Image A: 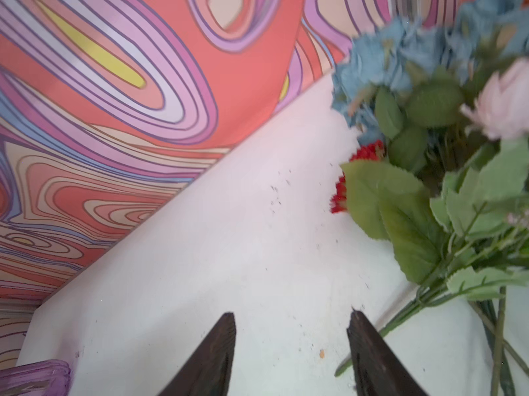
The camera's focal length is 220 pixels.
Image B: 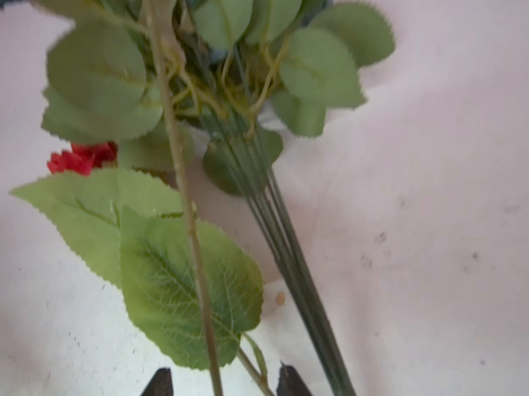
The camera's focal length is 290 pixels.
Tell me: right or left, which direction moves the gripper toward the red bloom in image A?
right
